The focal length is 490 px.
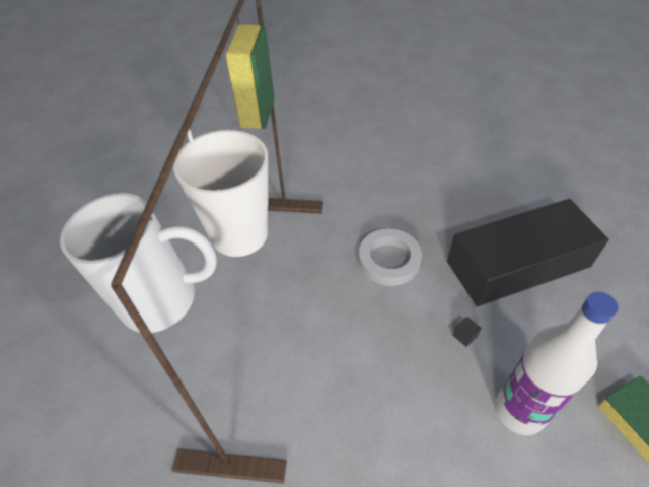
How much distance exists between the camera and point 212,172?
50.5 centimetres

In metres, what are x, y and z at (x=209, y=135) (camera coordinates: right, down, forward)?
(-0.112, -0.105, 0.478)

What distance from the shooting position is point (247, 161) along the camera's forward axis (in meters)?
0.498

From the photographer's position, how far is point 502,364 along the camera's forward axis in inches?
31.21

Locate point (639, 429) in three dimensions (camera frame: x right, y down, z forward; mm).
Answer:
(442, 261, 690)

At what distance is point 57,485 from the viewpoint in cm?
69.6

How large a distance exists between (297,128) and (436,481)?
82.2 cm

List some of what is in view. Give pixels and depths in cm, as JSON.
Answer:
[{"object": "block", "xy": [466, 331], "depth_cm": 79.9}, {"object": "sponge", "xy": [250, 76], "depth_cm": 58.7}, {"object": "box", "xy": [524, 251], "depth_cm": 83.4}, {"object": "bottle", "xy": [554, 367], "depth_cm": 57.8}]

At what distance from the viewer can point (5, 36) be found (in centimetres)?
151.4

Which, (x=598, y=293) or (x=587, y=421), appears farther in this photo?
(x=587, y=421)

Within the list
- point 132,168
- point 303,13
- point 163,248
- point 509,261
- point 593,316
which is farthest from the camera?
point 303,13

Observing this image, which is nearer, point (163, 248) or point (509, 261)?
point (163, 248)

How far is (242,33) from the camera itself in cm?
59.5

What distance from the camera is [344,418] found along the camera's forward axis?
2.444ft

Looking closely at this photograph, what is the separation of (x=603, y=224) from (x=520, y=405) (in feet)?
1.610

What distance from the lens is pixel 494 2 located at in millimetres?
1567

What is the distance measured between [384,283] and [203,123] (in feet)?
2.089

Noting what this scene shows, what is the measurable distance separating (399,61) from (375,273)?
0.747m
